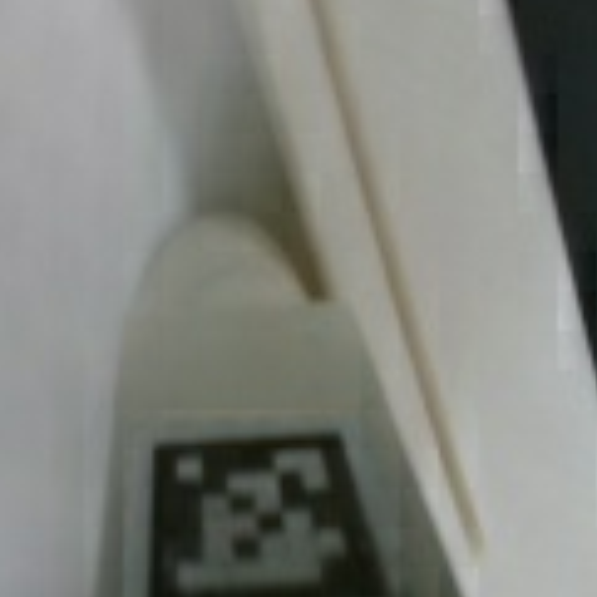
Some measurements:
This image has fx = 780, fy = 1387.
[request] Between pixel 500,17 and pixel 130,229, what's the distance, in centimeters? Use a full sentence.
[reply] A straight line from pixel 500,17 to pixel 130,229 would be 5.9 cm long.
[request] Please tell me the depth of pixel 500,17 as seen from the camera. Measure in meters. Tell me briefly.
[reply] Pixel 500,17 sits 0.107 m from the camera.
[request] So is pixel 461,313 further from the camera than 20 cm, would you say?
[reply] no
